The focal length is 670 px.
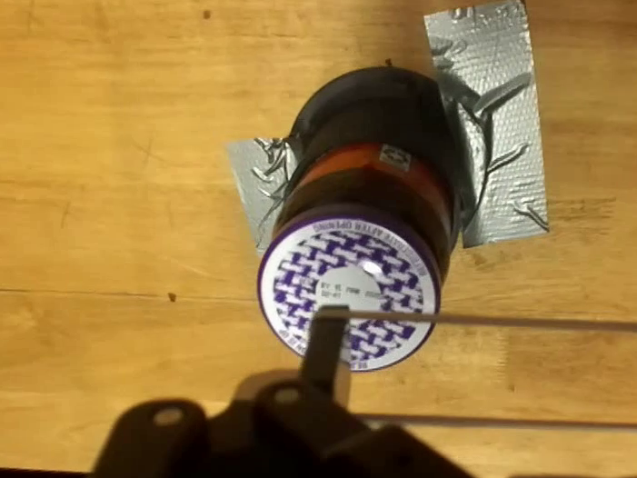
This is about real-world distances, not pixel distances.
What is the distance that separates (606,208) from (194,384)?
280 millimetres

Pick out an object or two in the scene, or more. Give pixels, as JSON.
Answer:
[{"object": "thin rubber band", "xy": [544, 323]}]

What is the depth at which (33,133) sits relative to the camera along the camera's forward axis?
383 millimetres

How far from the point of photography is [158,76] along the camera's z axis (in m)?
0.353

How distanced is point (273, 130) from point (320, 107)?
0.034 metres

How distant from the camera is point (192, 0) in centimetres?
33.1

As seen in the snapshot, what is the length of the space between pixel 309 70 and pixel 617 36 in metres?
0.149

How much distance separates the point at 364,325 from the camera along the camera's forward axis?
24.9 cm

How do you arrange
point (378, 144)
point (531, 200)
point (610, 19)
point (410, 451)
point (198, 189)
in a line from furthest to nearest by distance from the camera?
1. point (198, 189)
2. point (531, 200)
3. point (610, 19)
4. point (378, 144)
5. point (410, 451)

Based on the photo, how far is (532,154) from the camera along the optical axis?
1.090 feet

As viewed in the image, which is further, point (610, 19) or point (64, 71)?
point (64, 71)

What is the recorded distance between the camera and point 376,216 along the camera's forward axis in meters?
0.221

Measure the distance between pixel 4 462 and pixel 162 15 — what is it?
35.4 cm

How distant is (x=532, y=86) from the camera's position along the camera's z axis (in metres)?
0.317

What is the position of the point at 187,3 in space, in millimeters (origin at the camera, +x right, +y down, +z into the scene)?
(-62, -114, 332)

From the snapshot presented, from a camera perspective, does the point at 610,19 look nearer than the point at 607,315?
Yes

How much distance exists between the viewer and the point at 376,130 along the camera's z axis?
28.2cm

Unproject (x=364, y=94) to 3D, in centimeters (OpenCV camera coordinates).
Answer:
(2.3, -6.9, 32.1)
